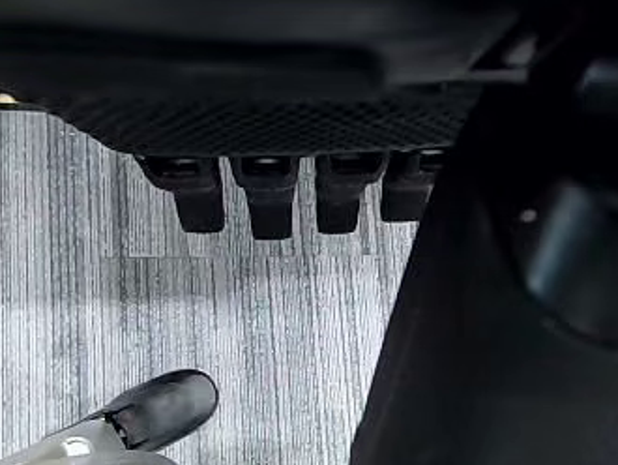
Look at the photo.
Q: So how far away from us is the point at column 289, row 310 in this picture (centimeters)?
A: ~63.7 cm.
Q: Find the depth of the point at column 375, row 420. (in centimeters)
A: ~7.8 cm.
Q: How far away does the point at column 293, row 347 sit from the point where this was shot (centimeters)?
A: ~62.5 cm.
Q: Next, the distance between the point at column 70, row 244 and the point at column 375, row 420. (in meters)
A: ~0.594 m.
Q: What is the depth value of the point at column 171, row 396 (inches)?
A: ~22.4 in.
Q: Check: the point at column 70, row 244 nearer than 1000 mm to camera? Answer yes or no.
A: Yes.
